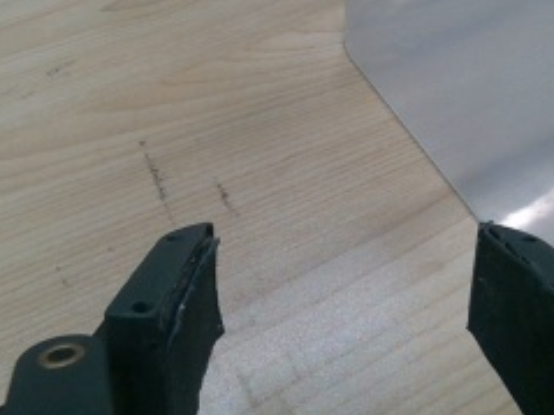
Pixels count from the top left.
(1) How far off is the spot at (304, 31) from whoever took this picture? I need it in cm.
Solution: 22.9 cm.
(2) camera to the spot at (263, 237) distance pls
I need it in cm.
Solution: 18.2 cm.
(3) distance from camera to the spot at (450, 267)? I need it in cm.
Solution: 17.3 cm.
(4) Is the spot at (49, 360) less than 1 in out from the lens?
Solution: No.
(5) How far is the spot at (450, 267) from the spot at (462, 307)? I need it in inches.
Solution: 0.6 in.
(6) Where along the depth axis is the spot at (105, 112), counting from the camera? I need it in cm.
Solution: 21.1 cm.
